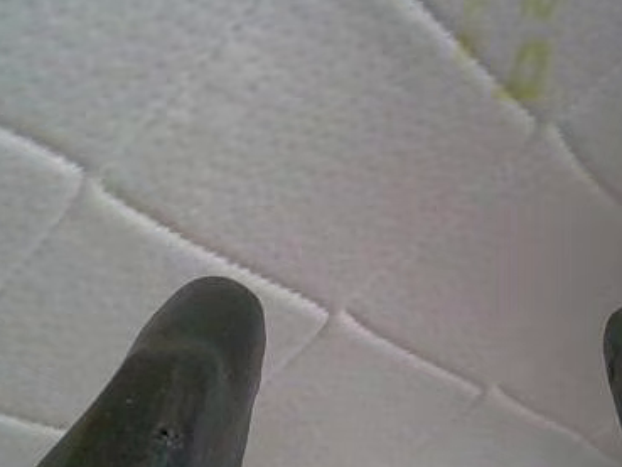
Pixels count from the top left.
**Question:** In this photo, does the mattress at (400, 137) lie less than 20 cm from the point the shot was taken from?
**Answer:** No.

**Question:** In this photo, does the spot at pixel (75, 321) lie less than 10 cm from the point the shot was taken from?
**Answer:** No.

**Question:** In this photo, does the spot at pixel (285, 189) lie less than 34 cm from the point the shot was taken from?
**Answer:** Yes.

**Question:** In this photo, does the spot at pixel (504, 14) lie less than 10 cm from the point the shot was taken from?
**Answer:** No.

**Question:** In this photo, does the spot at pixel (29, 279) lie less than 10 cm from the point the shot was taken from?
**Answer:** No.

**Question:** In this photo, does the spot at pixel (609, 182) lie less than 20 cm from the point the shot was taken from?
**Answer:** No.

